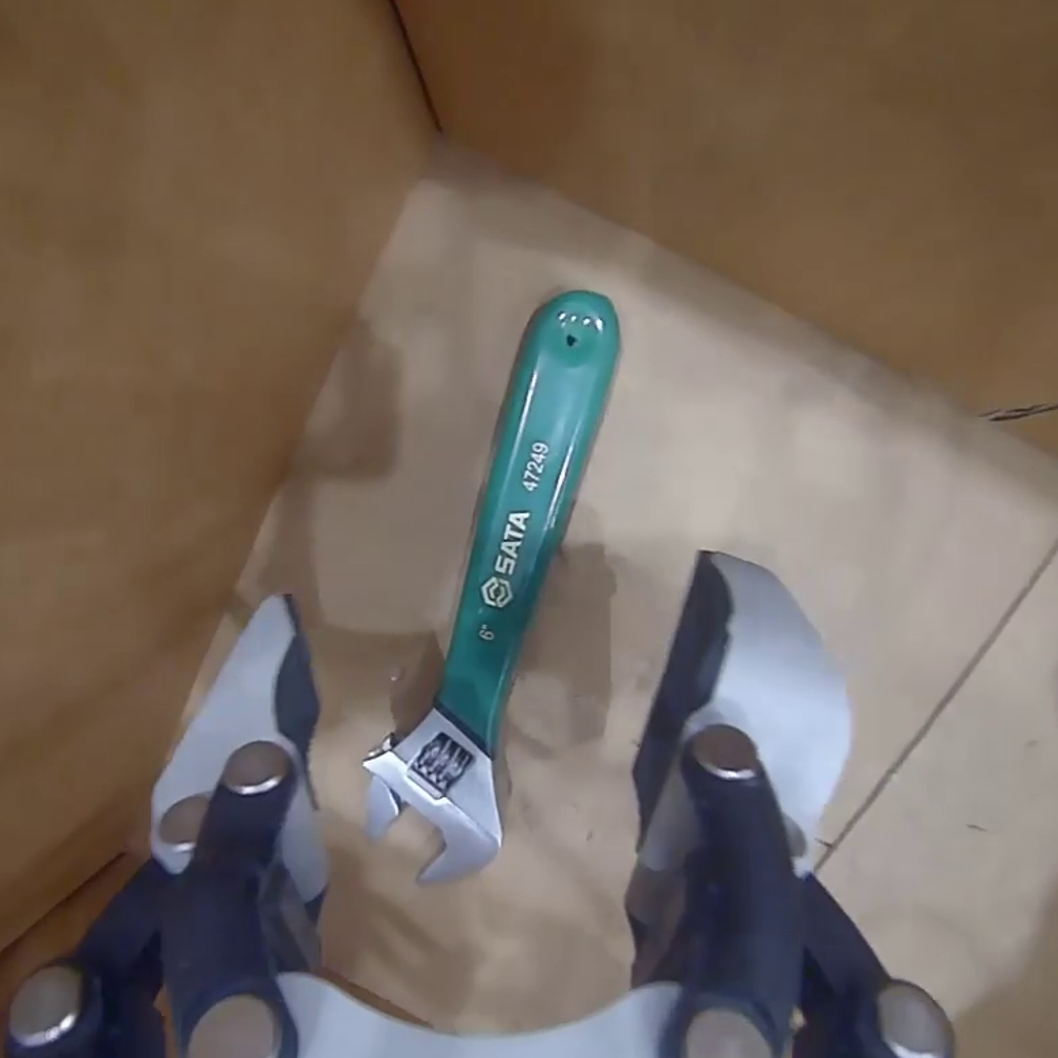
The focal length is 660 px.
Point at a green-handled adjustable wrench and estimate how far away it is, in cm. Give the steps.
Location: (439, 772)
Edge pixels: (429, 819), (555, 297)
Apparent size = sqrt((555 - 429)^2 + (819 - 297)^2) = 537 px
Actual size ≈ 12.9 cm
Distance = focal length * actual size / apparent size = 660 * 12.9 / 537 = 15.9 cm
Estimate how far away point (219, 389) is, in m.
0.120
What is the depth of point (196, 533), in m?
0.139
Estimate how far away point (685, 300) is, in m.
0.150
